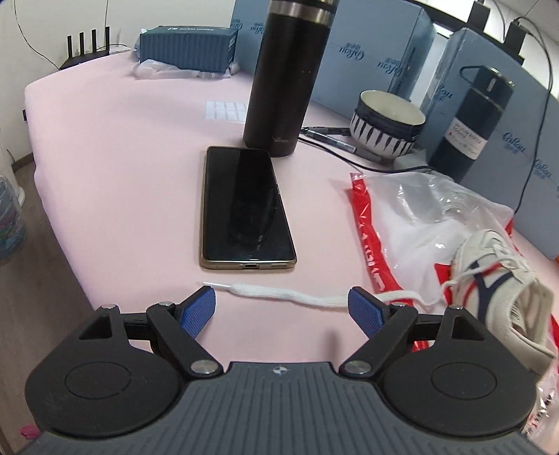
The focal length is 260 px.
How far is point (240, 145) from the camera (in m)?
0.316
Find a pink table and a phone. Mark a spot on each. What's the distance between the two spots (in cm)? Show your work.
Pink table: pixel (122, 168), depth ~ 24.0 cm
Phone: pixel (245, 207), depth ~ 23.2 cm
Difference across the image ~ 14.5 cm
Depth difference = 24.0 - 23.2 = 0.8 cm
Total distance = sqrt(difference across the image**2 + depth difference**2) = sqrt(14.5**2 + 0.8**2) = 14.5 cm
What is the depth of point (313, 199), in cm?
27.4
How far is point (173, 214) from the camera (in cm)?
21.4
